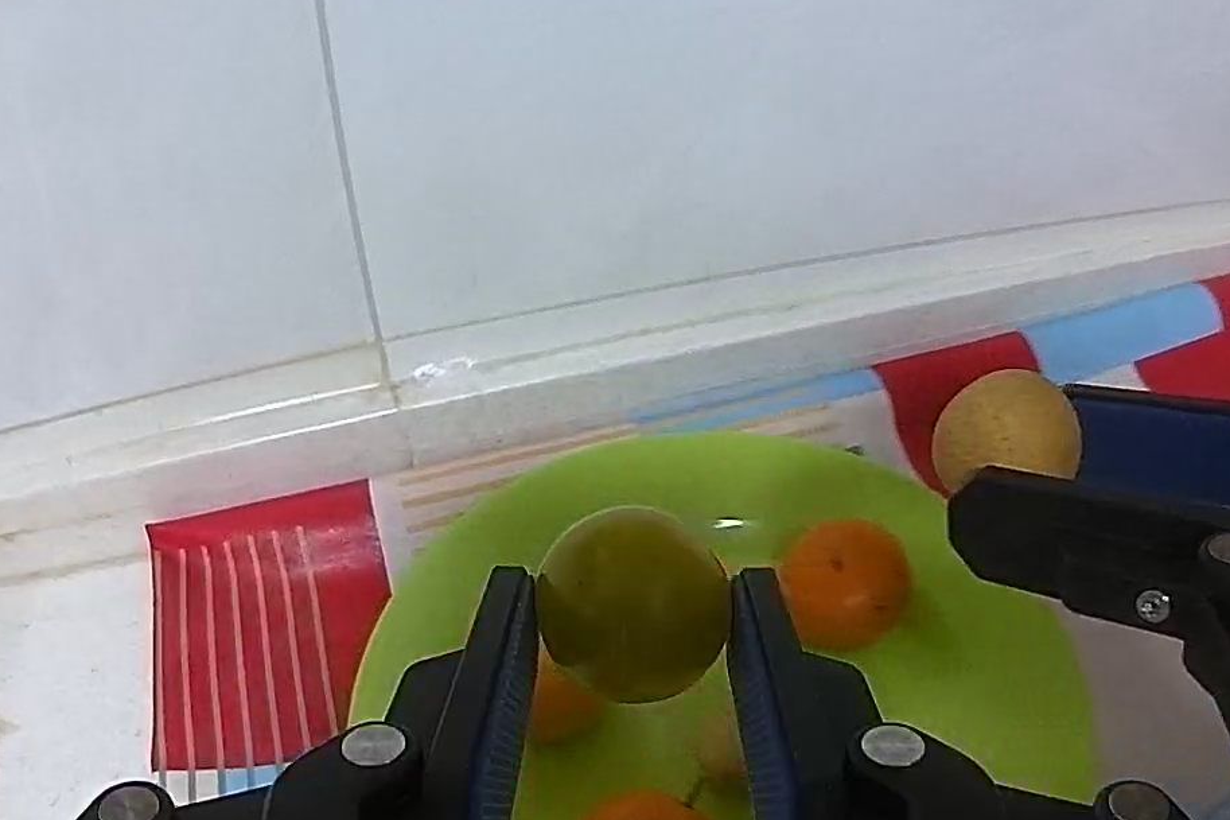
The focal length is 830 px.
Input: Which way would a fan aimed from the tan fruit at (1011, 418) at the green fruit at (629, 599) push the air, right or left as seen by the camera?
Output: left
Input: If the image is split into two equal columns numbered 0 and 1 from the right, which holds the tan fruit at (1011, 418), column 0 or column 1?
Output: column 0
